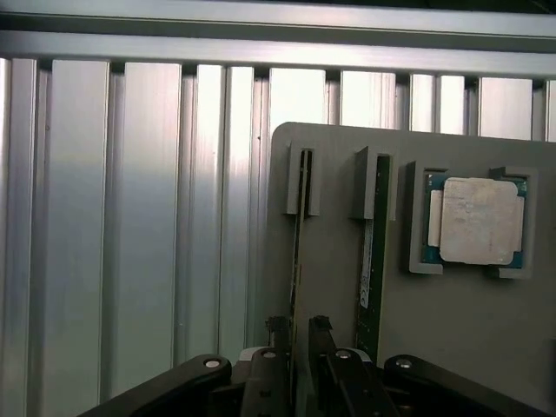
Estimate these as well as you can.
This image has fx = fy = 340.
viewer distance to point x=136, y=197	0.187 metres
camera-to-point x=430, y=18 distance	0.192 metres
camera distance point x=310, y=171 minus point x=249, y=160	-0.028 metres
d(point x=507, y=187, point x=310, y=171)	0.102 metres
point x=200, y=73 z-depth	0.189 metres
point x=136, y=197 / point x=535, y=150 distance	0.221 metres
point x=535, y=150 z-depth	0.186 metres
